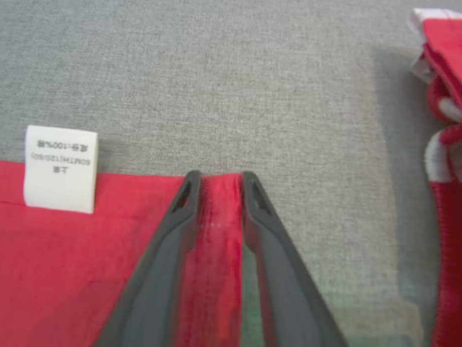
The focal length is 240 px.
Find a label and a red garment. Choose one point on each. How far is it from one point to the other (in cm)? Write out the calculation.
Label: at (62, 149), depth ~ 8.8 cm
Red garment: at (19, 268), depth ~ 8.8 cm
Offset in the image plane ~ 4.8 cm
Depth offset = 8.8 - 8.8 = 0.0 cm
Total distance = sqrt(offset in the image plane**2 + depth offset**2) = sqrt(4.8**2 + 0.0**2) = 4.8 cm
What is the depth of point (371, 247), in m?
0.102
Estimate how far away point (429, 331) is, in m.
0.093
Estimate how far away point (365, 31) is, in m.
0.145
